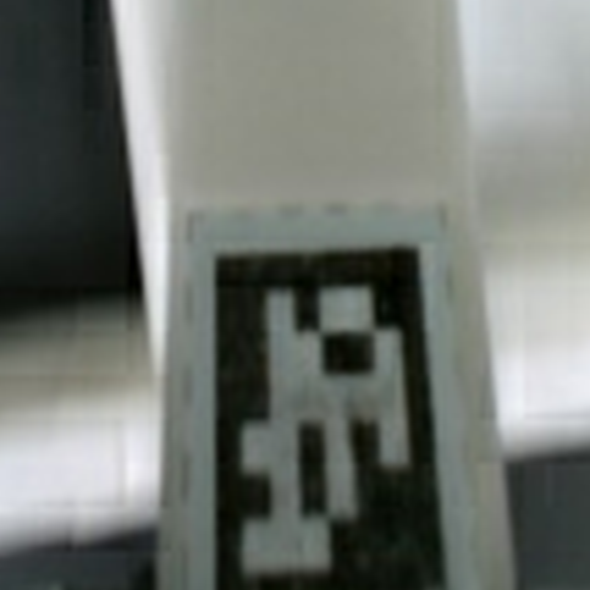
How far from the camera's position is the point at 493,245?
0.244m

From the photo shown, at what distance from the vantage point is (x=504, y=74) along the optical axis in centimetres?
24.1

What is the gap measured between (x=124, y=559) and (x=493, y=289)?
0.434 feet

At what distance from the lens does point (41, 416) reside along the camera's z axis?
239 millimetres

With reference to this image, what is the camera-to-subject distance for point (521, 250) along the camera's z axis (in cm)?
24.1

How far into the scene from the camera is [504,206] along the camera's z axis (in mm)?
253

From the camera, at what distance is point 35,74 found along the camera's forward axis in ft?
0.776

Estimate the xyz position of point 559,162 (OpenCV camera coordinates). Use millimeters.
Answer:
(75, -21, 250)

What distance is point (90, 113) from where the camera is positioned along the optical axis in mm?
240

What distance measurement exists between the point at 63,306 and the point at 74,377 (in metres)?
0.018

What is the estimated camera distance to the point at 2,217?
9.83 inches

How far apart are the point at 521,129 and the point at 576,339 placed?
1.43 inches

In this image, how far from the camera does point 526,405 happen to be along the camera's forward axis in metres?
0.240

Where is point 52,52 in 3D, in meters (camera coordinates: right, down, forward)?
(-0.066, -0.037, 0.235)

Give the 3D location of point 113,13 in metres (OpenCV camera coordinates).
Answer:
(-0.049, -0.043, 0.231)
